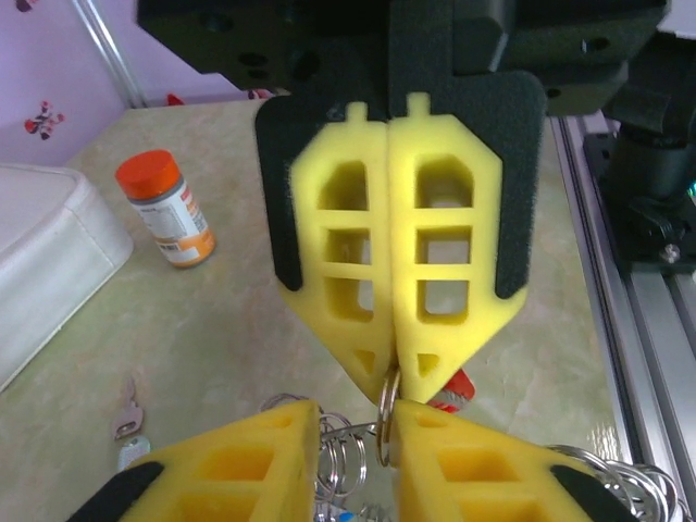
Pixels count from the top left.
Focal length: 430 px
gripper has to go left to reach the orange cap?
Yes
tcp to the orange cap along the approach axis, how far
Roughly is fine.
Roughly 285 millimeters
